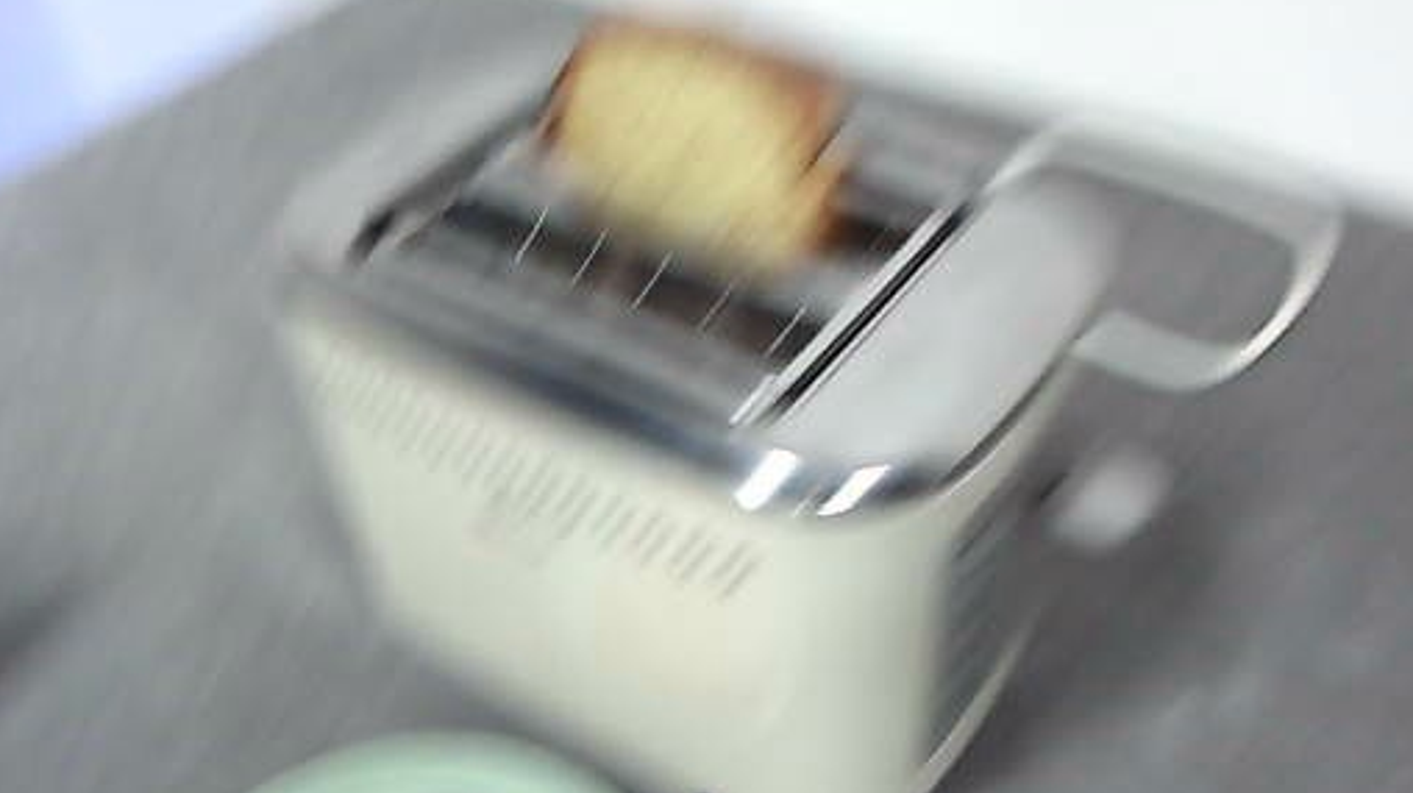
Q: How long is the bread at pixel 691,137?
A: 3.8 inches
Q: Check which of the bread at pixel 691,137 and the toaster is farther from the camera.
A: the bread
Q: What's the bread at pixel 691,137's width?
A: 2.4 inches
